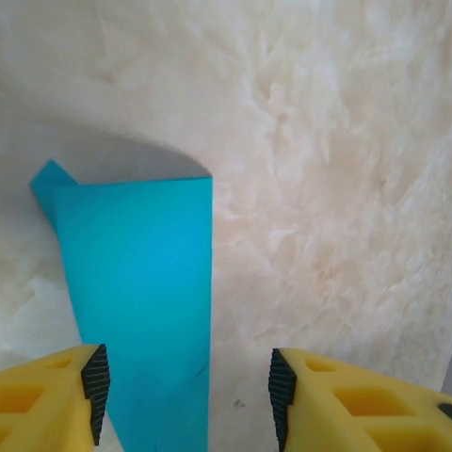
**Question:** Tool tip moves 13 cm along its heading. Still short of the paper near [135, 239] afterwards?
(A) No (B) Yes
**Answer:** A

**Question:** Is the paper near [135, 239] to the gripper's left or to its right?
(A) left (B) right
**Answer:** A

